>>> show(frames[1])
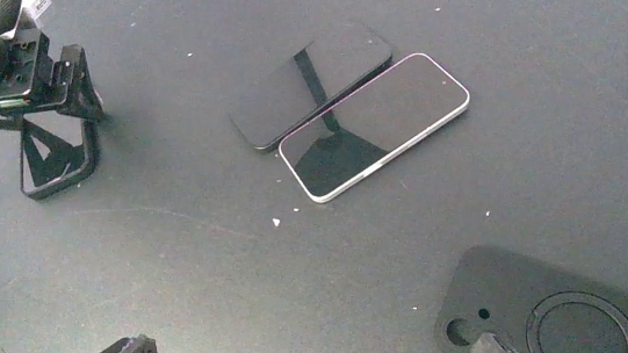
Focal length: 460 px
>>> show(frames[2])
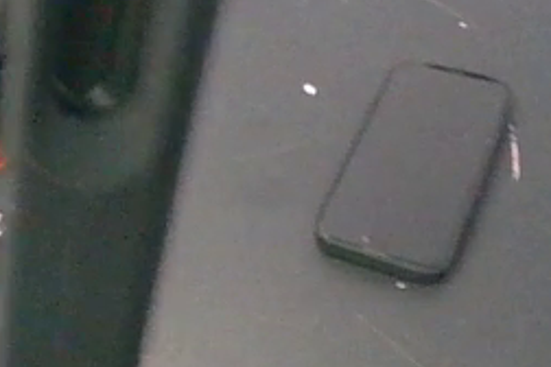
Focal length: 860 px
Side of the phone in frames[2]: right.
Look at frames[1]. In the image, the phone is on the right.
